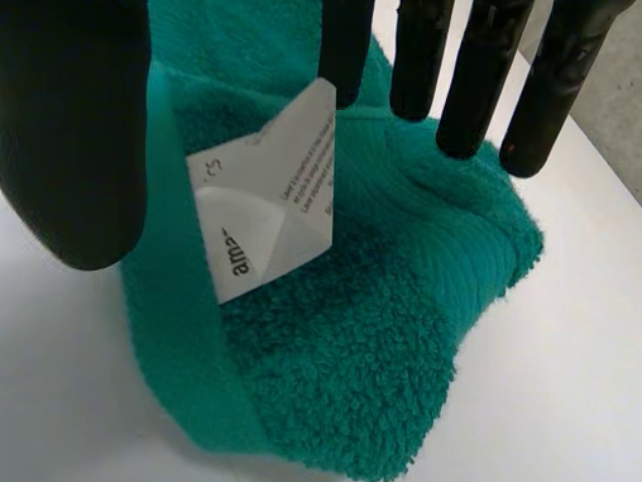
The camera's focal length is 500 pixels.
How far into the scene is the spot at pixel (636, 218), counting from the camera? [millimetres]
494 mm.
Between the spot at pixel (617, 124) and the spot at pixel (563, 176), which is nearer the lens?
The spot at pixel (563, 176).
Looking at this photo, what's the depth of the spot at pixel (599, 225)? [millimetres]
436 mm.
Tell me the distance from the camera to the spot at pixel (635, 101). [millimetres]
508 mm.
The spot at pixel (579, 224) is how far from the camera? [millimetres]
414 mm.
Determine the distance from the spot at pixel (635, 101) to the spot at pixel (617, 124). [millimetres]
28 mm.
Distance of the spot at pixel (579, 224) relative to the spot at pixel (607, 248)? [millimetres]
35 mm.
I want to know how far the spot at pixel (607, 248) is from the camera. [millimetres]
420 mm.
